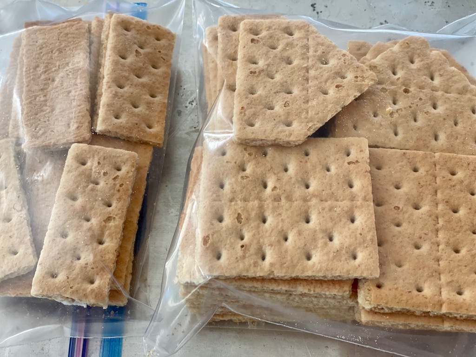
<question>How far from the rectangular graham cracker at pixel (284, 215) is pixel (198, 21)?
[1] 4.6 centimetres
[2] 3.0 centimetres
[3] 10.9 centimetres
[4] 7.1 centimetres</question>
<answer>[3] 10.9 centimetres</answer>
<question>So how far away from us is the triangular cracker piece at pixel (290, 82) in this picture?
[1] 26.0 centimetres
[2] 16.8 centimetres
[3] 40.2 centimetres</question>
<answer>[1] 26.0 centimetres</answer>
<question>How far apart are the triangular cracker piece at pixel (290, 82) and pixel (69, 161) in real space, point to point?
[1] 9.1 centimetres
[2] 16.9 centimetres</question>
<answer>[1] 9.1 centimetres</answer>
<question>What's the camera depth reading for the rectangular graham cracker at pixel (284, 215)?
[1] 49.4 centimetres
[2] 100.6 centimetres
[3] 11.9 centimetres
[4] 24.2 centimetres</question>
<answer>[4] 24.2 centimetres</answer>
<question>Which one's nearer, pixel (310, 204) or pixel (179, 2)?
[1] pixel (179, 2)
[2] pixel (310, 204)</question>
<answer>[2] pixel (310, 204)</answer>
<question>Estimate depth: pixel (198, 21).
[1] 30.3 centimetres
[2] 18.0 centimetres
[3] 10.7 centimetres</question>
<answer>[1] 30.3 centimetres</answer>
<question>From where this photo was taken, how far away is pixel (69, 161)?
[1] 26.1 centimetres
[2] 114.3 centimetres
[3] 12.5 centimetres
[4] 54.6 centimetres</question>
<answer>[1] 26.1 centimetres</answer>
